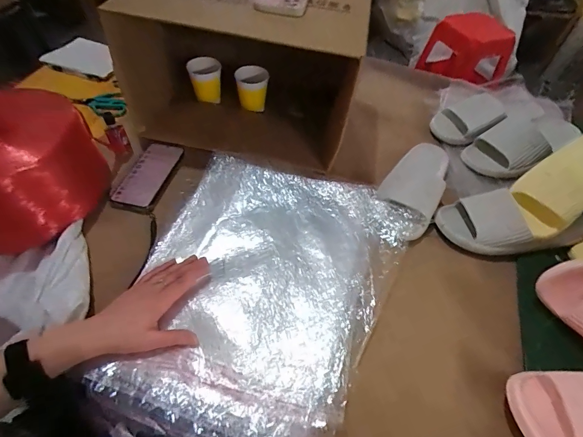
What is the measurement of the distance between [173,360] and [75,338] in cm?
12.0

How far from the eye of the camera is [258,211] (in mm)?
591

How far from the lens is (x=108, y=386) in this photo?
1.359 feet

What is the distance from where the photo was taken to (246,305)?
0.480m

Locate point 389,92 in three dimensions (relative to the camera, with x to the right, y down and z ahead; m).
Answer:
(0.257, -0.328, 0.870)

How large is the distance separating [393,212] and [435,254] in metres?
0.100

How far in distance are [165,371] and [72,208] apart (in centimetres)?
31.6

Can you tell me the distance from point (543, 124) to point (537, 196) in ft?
0.992

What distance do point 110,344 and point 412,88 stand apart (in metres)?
0.885

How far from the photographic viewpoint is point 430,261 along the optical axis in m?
0.556

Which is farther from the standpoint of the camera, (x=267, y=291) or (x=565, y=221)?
(x=565, y=221)

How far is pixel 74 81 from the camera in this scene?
2.765 feet

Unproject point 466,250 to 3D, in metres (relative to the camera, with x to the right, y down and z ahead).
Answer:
(0.308, 0.057, 0.581)

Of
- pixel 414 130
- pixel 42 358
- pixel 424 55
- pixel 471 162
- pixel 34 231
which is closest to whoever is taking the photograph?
pixel 42 358

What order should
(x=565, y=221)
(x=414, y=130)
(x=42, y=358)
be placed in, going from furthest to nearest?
(x=414, y=130)
(x=565, y=221)
(x=42, y=358)

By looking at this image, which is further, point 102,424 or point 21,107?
point 21,107

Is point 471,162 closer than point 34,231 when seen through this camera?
No

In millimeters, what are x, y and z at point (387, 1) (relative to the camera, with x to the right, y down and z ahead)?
(674, -1520, 2346)

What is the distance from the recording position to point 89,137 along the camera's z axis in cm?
56.1

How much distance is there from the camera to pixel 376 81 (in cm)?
86.5

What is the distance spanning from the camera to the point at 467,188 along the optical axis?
71.5 cm

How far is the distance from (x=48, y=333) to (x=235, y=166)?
372 millimetres

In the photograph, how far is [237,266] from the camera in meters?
0.523
